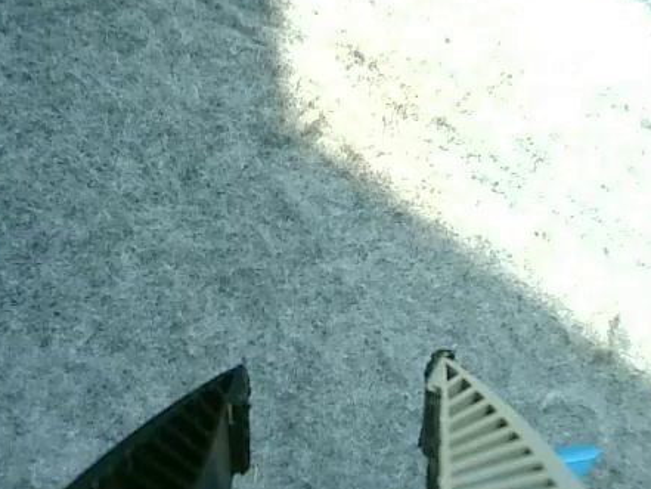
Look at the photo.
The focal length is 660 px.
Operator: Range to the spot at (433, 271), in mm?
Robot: 172
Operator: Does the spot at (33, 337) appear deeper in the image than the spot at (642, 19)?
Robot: no
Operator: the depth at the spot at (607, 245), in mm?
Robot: 179
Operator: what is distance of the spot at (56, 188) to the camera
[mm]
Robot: 160
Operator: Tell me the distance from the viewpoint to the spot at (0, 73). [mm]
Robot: 161
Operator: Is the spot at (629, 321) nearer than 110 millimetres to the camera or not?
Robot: no
